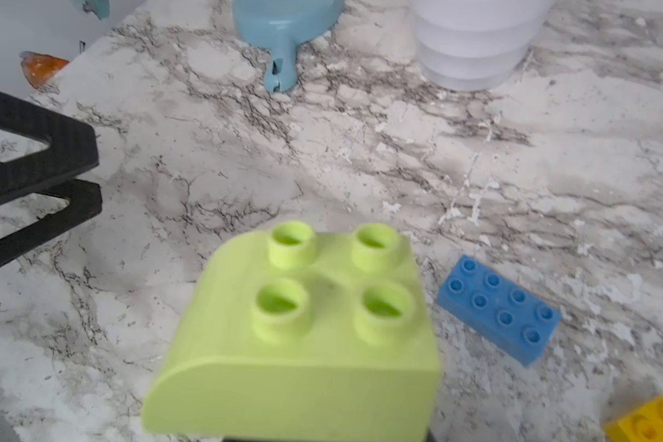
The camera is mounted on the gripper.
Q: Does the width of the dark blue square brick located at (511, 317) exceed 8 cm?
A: no
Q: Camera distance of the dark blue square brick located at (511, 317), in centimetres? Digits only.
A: 21.8
